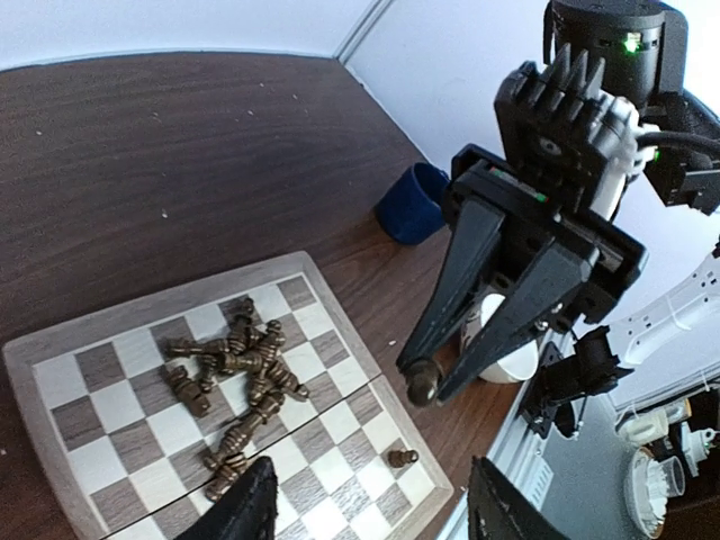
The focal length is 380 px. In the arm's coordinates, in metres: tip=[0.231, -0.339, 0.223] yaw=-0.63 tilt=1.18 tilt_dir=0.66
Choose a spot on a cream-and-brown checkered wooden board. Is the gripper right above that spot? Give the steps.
Cream-and-brown checkered wooden board: pixel (118, 444)
Where the gripper would land: (214, 500)
Error right in the picture: about -0.075 m
Error up in the picture: about 0.018 m
Picture right, in the arm's axes = (cos(yaw), sin(yaw)) = (cos(-0.63), sin(-0.63)) = (0.808, -0.589)
Picture up, in the arm's axes = (-sin(yaw), cos(yaw)) = (0.589, 0.808)
Move = error right * picture right + error up * picture up = -0.075 * (0.808, -0.589) + 0.018 * (0.589, 0.808) = (-0.050, 0.059) m
New position = tip + move = (0.231, -0.339) + (-0.050, 0.059) = (0.181, -0.280) m
Length of the move = sqrt((-0.050)^2 + 0.059^2) = 0.077 m
Lined up (within 0.02 m)? 0.077 >= 0.02, so no
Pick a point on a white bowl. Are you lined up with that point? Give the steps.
White bowl: pixel (519, 366)
Where the gripper would land: (214, 500)
Error right in the picture: about 0.319 m
Error up in the picture: about 0.175 m
Picture right, in the arm's axes = (cos(yaw), sin(yaw)) = (cos(-0.63), sin(-0.63)) = (0.808, -0.589)
Picture up, in the arm's axes = (-sin(yaw), cos(yaw)) = (0.589, 0.808)
Move = error right * picture right + error up * picture up = 0.319 * (0.808, -0.589) + 0.175 * (0.589, 0.808) = (0.361, -0.046) m
New position = tip + move = (0.231, -0.339) + (0.361, -0.046) = (0.592, -0.385) m
Length of the move = sqrt(0.361^2 + (-0.046)^2) = 0.364 m
Lined up (within 0.02 m)? 0.364 >= 0.02, so no
